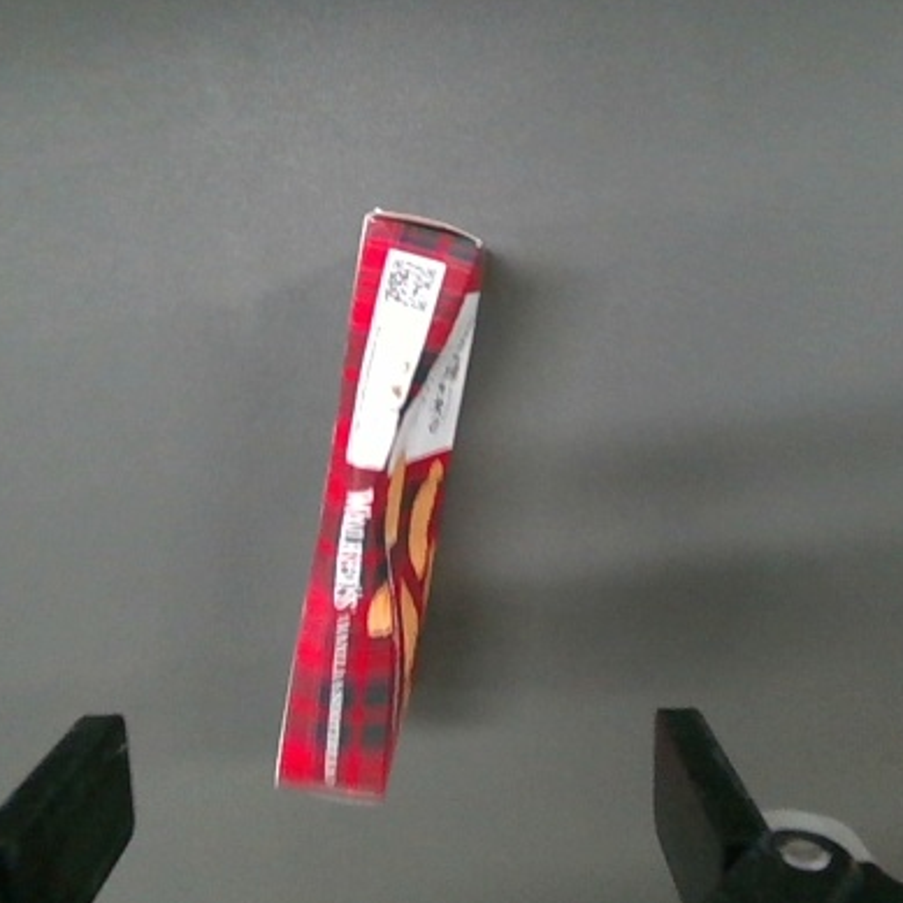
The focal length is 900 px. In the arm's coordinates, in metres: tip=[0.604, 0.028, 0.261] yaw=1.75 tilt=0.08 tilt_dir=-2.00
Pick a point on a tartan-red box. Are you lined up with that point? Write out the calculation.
Tartan-red box: pixel (416, 284)
Spot straight below the gripper: (456, 477)
Gap right in the picture ≈ -0.007 m
Gap up in the picture ≈ 0.083 m
Picture right, in the arm's axes = (cos(yaw), sin(yaw)) = (cos(1.75), sin(1.75)) = (-0.178, 0.984)
Picture up, in the arm's axes = (-sin(yaw), cos(yaw)) = (-0.984, -0.178)
Move = gap right * picture right + gap up * picture up = -0.007 * (-0.178, 0.984) + 0.083 * (-0.984, -0.178) = (-0.080, -0.022) m
Goal = tip + move = (0.604, 0.028) + (-0.080, -0.022) = (0.524, 0.006) m
Length of the move = sqrt((-0.080)^2 + (-0.022)^2) = 0.083 m
Lined up (within 0.02 m)? 0.083 >= 0.02, so no
